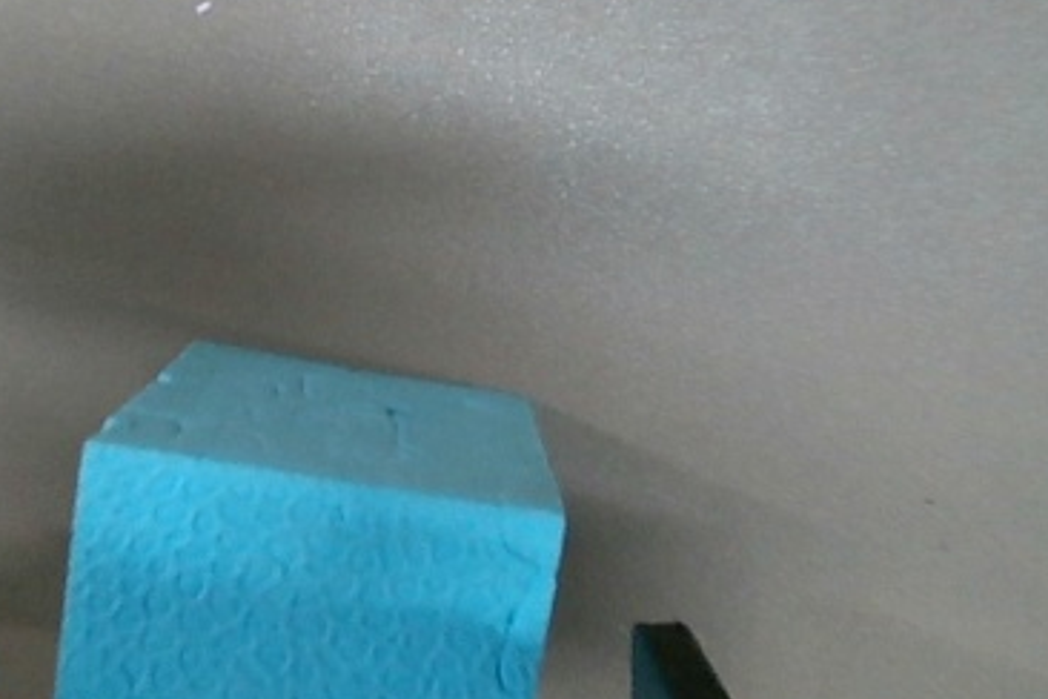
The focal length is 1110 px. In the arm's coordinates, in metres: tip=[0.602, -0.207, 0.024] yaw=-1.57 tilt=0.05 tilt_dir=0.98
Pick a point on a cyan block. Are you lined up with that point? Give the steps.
Cyan block: pixel (302, 666)
Going straight down, the gripper lands at: (309, 639)
Offset right in the picture ≈ 0.003 m
Offset up in the picture ≈ 0.014 m, after correcting for the viewing angle (in raw pixels, the point is below the landing spot)
Picture right, in the arm's axes = (cos(yaw), sin(yaw)) = (cos(-1.57), sin(-1.57)) = (0.001, -1.000)
Picture up, in the arm's axes = (-sin(yaw), cos(yaw)) = (1.000, 0.001)
Move = offset right × picture right + offset up × picture up = 0.003 × (0.001, -1.000) + 0.014 × (1.000, 0.001) = (0.014, -0.003) m
Goal = tip + move = (0.602, -0.207) + (0.014, -0.003) = (0.616, -0.210) m
Length of the move = √(0.014² + (-0.003)²) = 0.014 m
Lined up (within 0.02 m)? 0.014 < 0.02, so yes
